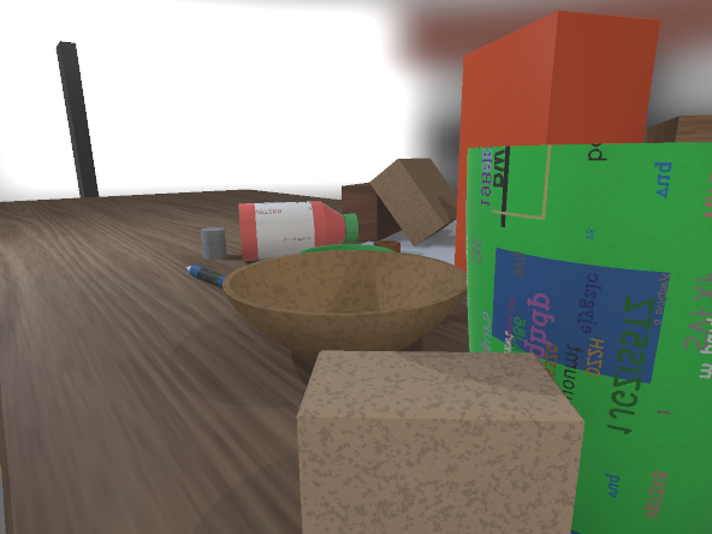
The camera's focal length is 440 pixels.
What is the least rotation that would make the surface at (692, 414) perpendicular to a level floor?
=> approximately 5 degrees
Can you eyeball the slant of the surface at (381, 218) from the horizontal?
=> approximately 90 degrees
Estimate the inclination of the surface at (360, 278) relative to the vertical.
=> approximately 41 degrees
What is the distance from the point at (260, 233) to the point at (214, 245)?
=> approximately 2.7 in
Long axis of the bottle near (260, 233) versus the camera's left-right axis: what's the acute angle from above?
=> approximately 13 degrees
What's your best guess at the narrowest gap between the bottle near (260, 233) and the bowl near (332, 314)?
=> approximately 5.0 in
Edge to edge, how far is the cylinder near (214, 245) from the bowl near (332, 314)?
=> approximately 7.5 in
